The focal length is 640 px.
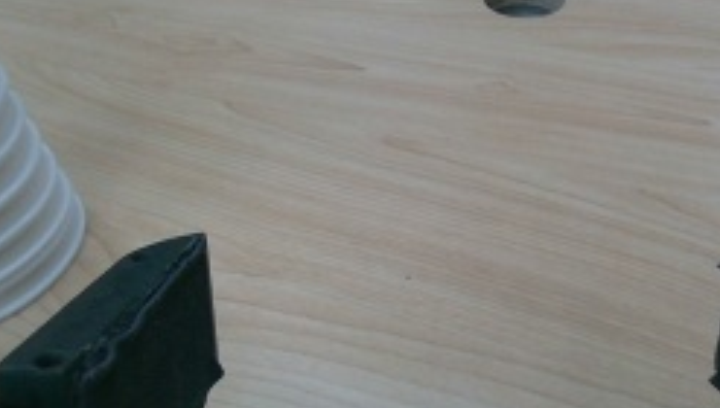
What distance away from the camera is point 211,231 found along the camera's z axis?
0.881 ft

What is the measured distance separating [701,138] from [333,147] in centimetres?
16.8

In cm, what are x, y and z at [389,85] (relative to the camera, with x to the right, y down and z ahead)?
(1.6, -6.1, 33.3)

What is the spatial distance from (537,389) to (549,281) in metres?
0.046

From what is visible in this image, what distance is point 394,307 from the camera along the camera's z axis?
22.9 cm

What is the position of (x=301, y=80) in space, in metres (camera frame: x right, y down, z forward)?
(-0.030, -0.066, 0.344)

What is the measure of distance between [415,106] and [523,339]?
14.3 cm

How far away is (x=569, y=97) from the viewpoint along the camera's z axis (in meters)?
0.309

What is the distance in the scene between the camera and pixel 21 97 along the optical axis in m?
0.360

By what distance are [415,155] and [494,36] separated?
0.112 metres

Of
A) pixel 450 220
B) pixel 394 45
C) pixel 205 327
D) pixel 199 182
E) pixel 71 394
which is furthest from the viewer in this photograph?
pixel 394 45

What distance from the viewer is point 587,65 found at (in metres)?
0.328

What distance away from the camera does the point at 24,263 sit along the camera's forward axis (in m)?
0.243

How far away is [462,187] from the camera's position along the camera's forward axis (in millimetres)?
271

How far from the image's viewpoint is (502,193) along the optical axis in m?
0.265

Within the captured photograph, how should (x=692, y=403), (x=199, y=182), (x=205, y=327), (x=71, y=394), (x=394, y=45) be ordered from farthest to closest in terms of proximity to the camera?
(x=394, y=45) > (x=199, y=182) > (x=692, y=403) > (x=205, y=327) > (x=71, y=394)

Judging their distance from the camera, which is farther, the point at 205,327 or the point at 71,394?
the point at 205,327

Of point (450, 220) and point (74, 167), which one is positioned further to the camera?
point (74, 167)

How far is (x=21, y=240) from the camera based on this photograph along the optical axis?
241 millimetres

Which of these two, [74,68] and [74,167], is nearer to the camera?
[74,167]

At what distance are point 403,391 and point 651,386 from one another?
0.262 feet

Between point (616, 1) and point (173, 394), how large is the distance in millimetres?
370

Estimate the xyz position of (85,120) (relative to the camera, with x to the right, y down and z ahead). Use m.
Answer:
(-0.139, -0.042, 0.337)
